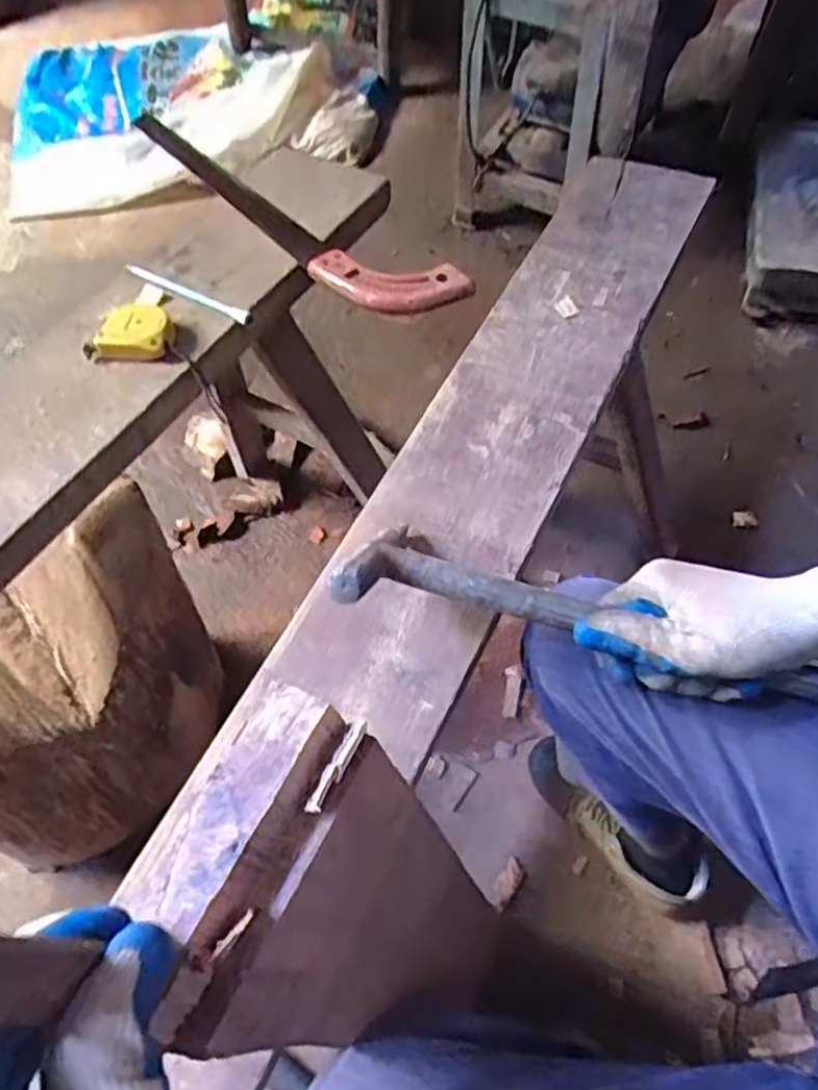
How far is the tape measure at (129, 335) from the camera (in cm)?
63.3
